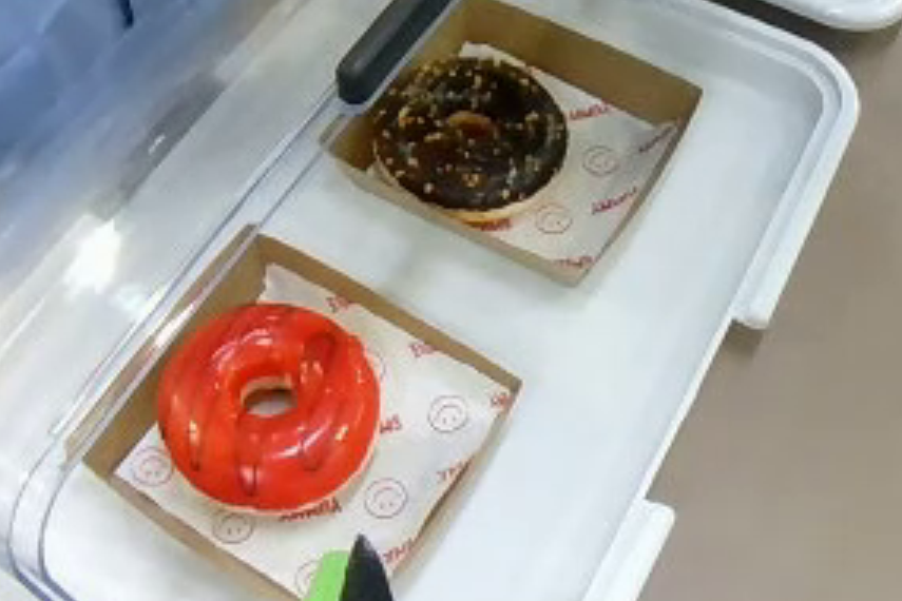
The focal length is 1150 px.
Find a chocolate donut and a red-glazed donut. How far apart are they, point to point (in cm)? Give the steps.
Chocolate donut: pixel (469, 131), depth ≈ 54.3 cm
Red-glazed donut: pixel (280, 463), depth ≈ 42.4 cm
Difference across the image ≈ 14.8 cm
Depth difference = 54.3 − 42.4 = 11.9 cm
Straight-line distance = √(difference across the image² + depth difference²) = √(14.8² + 11.9²) = 19.0 cm
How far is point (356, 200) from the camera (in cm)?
53.3
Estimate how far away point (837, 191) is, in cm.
58.7
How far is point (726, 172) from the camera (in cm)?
57.4
